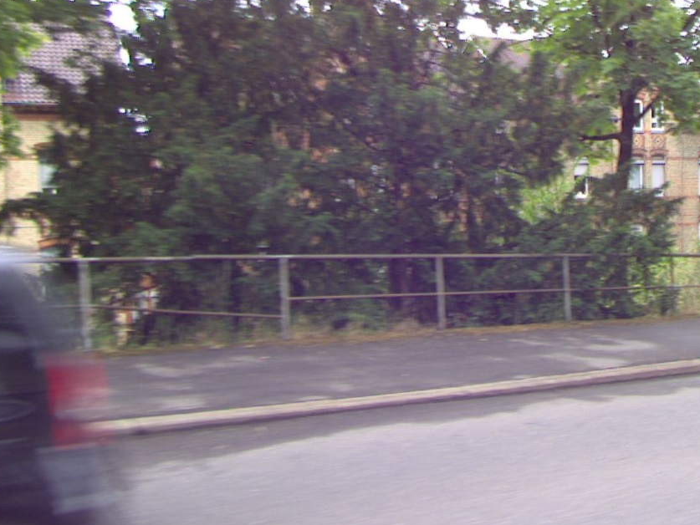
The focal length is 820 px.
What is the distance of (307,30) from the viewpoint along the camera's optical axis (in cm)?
918

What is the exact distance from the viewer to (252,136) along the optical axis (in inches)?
406

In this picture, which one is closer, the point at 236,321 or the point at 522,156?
the point at 236,321

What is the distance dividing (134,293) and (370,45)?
719 cm

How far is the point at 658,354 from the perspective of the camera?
8532 mm

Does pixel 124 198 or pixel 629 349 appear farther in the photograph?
pixel 124 198

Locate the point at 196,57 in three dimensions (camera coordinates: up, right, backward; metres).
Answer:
(2.61, -2.03, -11.00)

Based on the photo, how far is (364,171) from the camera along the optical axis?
38.3 ft

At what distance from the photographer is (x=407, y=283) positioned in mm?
12219

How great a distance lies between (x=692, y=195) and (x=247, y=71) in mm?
35467

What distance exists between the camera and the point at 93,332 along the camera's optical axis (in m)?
3.59

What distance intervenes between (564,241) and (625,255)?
98cm

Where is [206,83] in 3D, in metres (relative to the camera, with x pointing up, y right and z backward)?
(2.30, -1.90, -11.08)

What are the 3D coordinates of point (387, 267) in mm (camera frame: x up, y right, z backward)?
(-64, 567, -12121)

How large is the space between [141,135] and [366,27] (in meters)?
3.40

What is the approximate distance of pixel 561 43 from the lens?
12960 millimetres

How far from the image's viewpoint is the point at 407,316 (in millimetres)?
10033

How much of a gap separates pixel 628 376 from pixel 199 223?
5.45m

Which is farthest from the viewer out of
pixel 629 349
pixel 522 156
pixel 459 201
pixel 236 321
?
pixel 459 201

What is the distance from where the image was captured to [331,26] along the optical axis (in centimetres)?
998

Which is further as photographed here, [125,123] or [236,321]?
[125,123]

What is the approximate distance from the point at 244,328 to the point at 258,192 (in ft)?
20.1

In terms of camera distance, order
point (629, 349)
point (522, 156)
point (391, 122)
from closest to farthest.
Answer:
point (629, 349) < point (391, 122) < point (522, 156)
